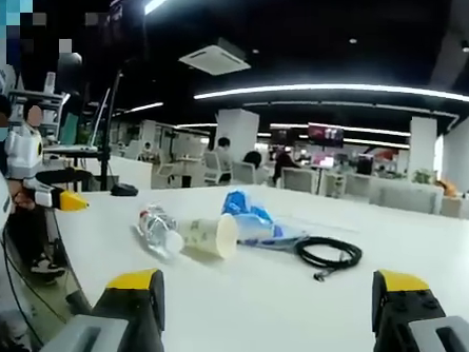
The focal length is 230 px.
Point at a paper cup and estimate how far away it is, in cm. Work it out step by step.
Position in the image: (212, 236)
Edge pixels: (206, 219), (212, 253)
Size in pixels = √((212 − 206)² + (253 − 219)²) = 35 px
Physical size ≈ 5.4 cm
Depth = focal length × physical size / size in pixels = 230 × 5.4 / 35 = 35.5 cm
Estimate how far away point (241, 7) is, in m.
2.417
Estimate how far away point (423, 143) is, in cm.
421.1
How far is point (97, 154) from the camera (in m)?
0.819
